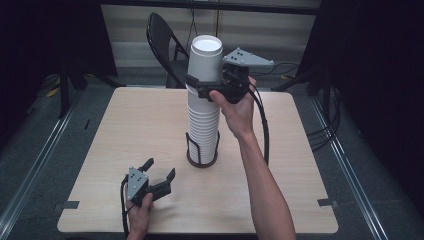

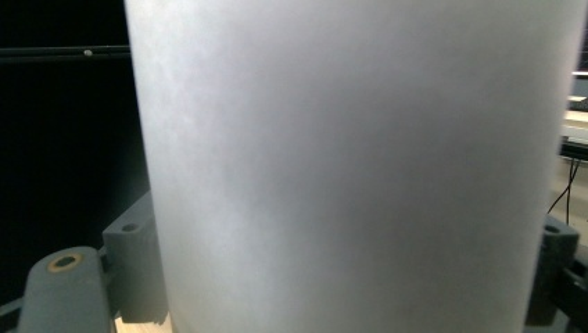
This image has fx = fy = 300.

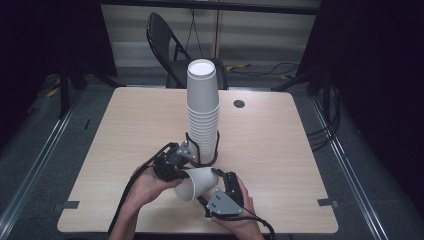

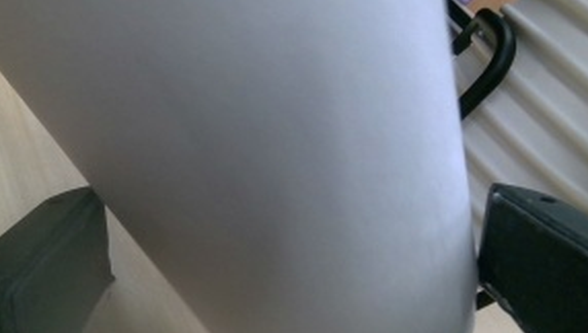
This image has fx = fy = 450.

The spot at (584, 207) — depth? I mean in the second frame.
116.7 cm
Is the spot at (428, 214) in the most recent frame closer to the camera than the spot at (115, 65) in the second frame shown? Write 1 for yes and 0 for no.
1
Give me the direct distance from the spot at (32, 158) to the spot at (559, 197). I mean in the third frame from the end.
190.2 cm
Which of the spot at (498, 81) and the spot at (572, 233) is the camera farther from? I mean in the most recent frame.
the spot at (498, 81)
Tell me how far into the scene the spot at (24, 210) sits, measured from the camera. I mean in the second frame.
100.1 cm
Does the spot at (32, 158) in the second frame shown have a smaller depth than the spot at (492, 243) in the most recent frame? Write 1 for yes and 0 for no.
0
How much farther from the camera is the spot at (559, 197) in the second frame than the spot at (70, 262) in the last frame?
109.4 cm
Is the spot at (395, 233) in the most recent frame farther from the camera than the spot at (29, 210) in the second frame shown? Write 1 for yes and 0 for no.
0
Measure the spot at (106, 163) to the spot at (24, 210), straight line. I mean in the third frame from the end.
28.3 cm
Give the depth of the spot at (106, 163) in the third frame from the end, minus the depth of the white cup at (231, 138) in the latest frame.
104.8 cm
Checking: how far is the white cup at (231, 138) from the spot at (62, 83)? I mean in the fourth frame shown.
2.4 cm
